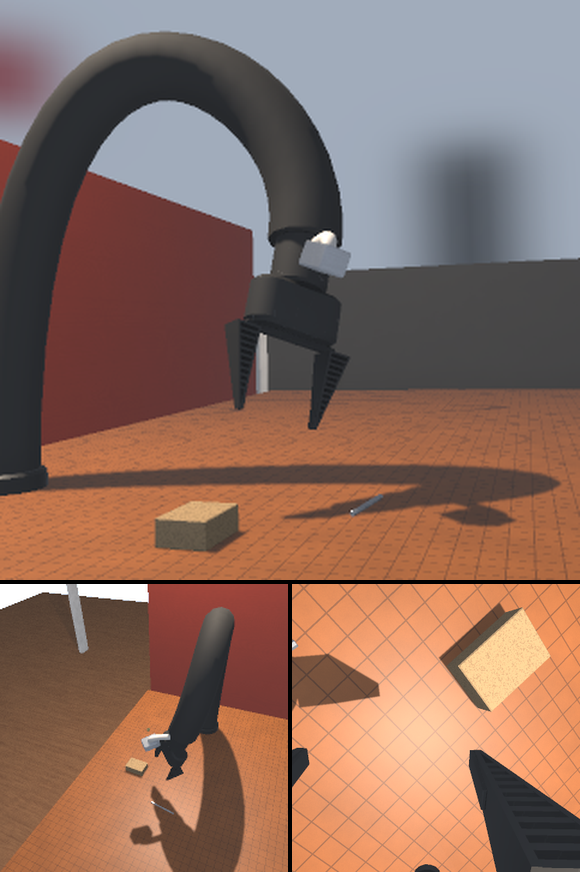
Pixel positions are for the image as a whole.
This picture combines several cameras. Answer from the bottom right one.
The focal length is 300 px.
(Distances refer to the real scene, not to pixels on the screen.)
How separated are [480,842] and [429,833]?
5.2cm

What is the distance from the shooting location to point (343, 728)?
0.670 ft

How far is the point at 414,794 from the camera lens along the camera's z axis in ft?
0.766

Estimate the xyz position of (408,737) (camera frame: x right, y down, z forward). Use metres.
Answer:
(-0.021, 0.007, 0.222)

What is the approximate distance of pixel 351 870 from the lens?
0.228 m

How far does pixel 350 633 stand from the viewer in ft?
0.637

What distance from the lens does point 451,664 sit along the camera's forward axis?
21.5cm

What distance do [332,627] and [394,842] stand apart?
167 mm

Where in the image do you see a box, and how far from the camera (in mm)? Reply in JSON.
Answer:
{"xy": [499, 659], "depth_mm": 211}

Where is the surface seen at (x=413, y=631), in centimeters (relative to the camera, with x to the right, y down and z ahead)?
(-1.6, -6.7, 20.8)

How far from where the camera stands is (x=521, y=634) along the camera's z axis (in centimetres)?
21.2

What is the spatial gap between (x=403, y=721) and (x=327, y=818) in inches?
3.58

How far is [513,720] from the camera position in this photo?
0.824 feet

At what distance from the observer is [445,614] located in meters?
0.214
